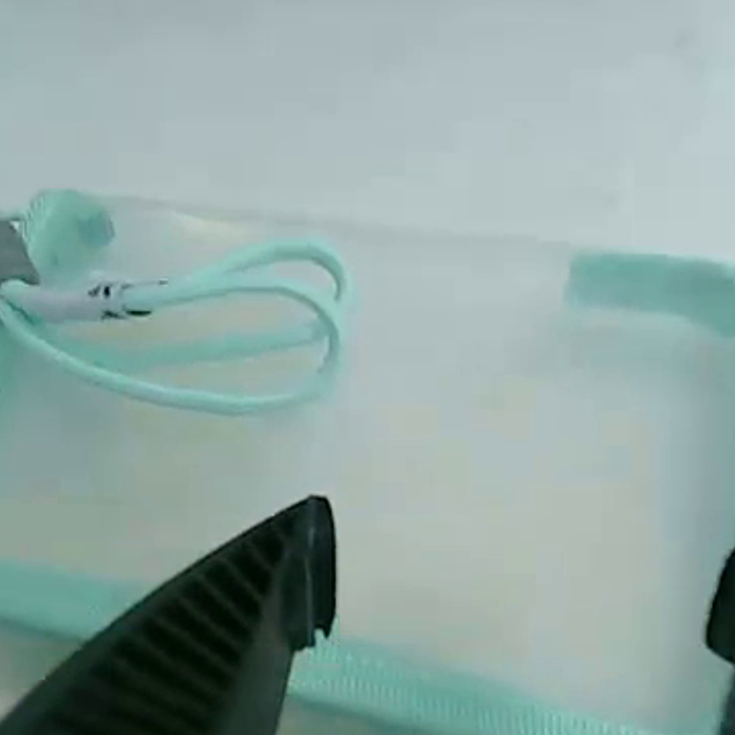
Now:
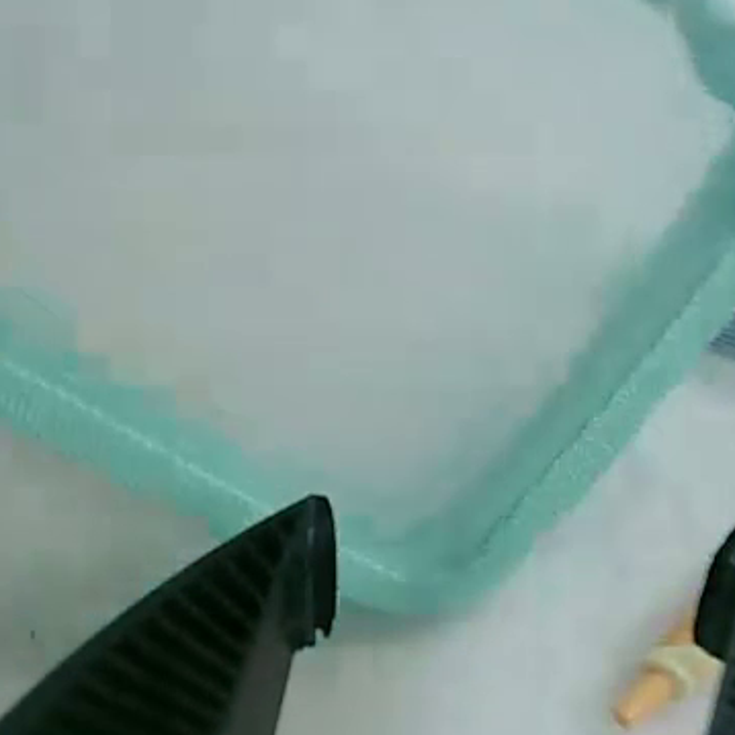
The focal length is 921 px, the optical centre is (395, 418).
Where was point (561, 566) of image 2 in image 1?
out of view
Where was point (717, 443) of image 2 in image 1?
out of view
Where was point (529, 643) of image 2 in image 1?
out of view
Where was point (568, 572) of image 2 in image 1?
out of view
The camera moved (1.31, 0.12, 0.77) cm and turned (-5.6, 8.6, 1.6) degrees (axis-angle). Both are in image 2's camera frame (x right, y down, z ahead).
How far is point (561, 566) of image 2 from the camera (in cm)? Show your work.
In image 1: out of view, so can't triangulate
Depth by eye ≈ 17.7 cm
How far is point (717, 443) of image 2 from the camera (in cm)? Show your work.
In image 1: out of view, so can't triangulate
Depth by eye ≈ 18.9 cm
